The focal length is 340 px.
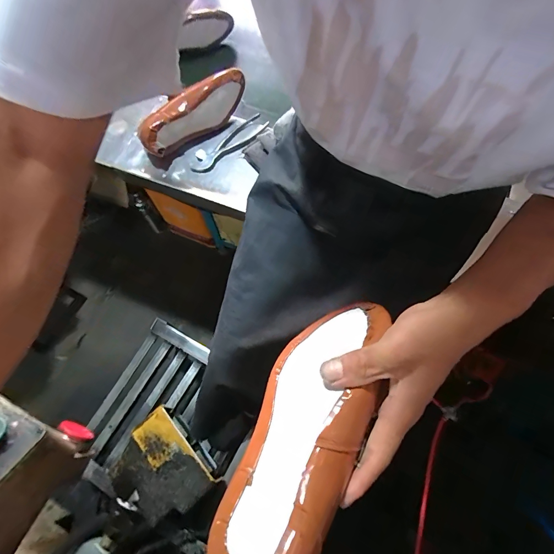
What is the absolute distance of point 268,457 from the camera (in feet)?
0.862

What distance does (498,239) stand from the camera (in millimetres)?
348

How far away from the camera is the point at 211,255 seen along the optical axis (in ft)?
4.780

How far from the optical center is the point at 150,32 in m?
0.204

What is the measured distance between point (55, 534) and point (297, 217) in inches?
45.08

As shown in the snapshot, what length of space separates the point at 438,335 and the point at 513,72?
18.6 centimetres

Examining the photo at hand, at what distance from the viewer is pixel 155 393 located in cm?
101.4

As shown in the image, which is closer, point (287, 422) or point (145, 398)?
point (287, 422)

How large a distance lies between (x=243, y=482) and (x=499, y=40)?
347mm

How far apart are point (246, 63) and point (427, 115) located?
78.7cm

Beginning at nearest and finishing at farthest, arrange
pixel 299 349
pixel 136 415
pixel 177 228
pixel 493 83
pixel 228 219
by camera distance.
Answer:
pixel 493 83 < pixel 299 349 < pixel 136 415 < pixel 228 219 < pixel 177 228

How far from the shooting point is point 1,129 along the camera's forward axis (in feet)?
0.603

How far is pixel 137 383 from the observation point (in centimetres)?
102.3

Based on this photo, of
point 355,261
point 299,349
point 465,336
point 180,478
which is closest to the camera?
point 465,336

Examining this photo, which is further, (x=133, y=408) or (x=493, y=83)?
(x=133, y=408)

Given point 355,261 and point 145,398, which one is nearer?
point 355,261

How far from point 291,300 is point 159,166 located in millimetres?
443

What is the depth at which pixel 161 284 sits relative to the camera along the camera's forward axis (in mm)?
1356

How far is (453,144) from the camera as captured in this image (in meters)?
0.284

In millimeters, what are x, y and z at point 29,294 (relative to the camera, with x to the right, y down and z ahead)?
(-145, 10, 199)

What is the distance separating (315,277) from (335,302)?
45mm

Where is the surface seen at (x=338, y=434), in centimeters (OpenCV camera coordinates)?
(4.8, 12.3, 26.6)

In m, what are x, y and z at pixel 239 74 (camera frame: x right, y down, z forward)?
(-0.081, -0.433, 0.727)
